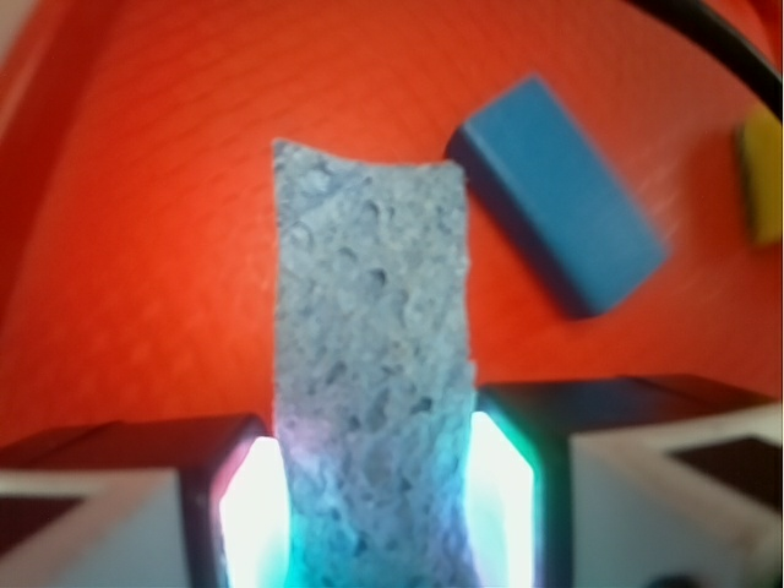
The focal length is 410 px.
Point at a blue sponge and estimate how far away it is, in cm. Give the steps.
Position in the image: (545, 184)
Opposite edges: (486, 107), (628, 294)
Size in the image = sqrt((628 - 486)**2 + (294 - 107)**2) = 235 px
Real size ~ 6.0 cm
Distance from the camera = focal length * real size / size in the image = 410 * 6.0 / 235 = 10.5 cm
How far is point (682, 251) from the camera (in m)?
0.12
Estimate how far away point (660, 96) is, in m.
0.13
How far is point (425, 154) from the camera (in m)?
0.11
